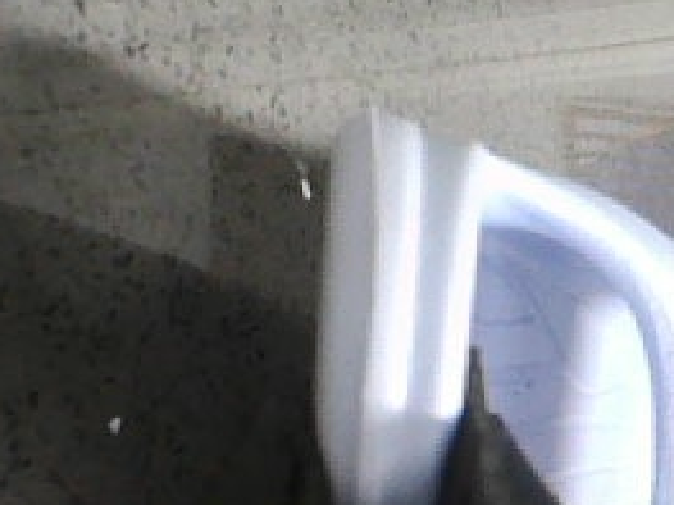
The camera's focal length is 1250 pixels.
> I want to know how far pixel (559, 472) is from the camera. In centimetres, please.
18.6
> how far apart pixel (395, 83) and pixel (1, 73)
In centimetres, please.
13.0
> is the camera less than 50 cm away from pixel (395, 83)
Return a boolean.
True
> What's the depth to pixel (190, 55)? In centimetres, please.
19.6
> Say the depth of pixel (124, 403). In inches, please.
6.9
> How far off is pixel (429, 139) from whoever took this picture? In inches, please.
5.0
